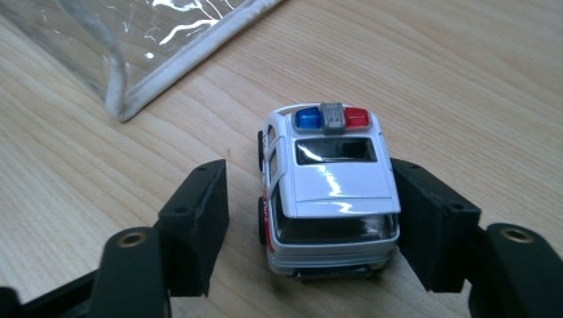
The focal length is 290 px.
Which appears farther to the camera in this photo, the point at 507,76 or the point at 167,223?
the point at 507,76

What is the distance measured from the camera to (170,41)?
0.522 feet

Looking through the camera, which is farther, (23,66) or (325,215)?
(23,66)

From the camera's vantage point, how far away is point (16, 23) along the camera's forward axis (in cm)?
16.6

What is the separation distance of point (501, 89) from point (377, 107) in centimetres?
6.6

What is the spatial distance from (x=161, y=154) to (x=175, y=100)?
0.030 metres

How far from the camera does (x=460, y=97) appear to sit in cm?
14.0

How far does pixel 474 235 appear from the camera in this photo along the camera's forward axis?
0.064 meters

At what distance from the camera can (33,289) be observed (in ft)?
0.308

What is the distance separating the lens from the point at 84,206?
0.109m

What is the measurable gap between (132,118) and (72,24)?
8.8cm

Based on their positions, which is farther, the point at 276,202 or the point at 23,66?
the point at 23,66

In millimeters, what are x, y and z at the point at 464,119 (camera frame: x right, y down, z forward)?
(84, -18, 132)

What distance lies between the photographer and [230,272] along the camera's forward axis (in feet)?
0.320

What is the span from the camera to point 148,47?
0.157 meters

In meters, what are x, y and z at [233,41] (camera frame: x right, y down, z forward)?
(-0.026, -0.065, 0.159)

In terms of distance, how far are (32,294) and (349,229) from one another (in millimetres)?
104

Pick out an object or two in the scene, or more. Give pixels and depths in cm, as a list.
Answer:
- toy police car (328, 192): 6.9 cm
